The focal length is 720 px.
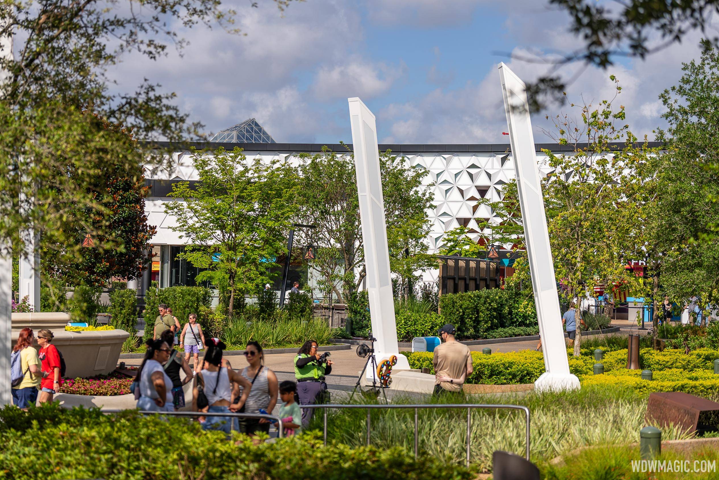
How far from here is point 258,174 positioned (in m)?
28.7

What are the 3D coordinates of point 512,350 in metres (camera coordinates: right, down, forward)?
(5.13, 3.70, 24.27)

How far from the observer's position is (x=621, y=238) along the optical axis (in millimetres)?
18482

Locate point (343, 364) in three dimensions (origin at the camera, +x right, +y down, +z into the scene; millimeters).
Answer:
(-419, 3362, 19502)

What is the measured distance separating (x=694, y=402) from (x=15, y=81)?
8.81 m

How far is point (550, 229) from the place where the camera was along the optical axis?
18.6 m

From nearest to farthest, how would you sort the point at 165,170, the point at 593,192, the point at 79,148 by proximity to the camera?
1. the point at 79,148
2. the point at 165,170
3. the point at 593,192

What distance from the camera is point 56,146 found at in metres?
5.89

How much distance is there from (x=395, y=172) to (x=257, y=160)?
25.9ft

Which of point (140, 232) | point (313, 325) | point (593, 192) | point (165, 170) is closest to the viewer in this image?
point (165, 170)

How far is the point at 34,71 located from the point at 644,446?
7.20m

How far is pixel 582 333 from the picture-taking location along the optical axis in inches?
1231

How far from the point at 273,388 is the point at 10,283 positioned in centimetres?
339

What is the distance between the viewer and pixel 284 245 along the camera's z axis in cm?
2819

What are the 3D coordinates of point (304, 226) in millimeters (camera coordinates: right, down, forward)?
(-2427, -583, 32126)

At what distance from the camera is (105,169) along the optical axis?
781 centimetres

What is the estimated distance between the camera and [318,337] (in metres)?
24.1

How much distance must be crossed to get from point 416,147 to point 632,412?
38027mm

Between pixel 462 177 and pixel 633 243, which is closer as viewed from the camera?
pixel 633 243

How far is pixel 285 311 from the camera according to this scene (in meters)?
25.8

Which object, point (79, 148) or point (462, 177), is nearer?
point (79, 148)

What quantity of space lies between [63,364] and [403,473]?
7.11m

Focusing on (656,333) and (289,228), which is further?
(289,228)
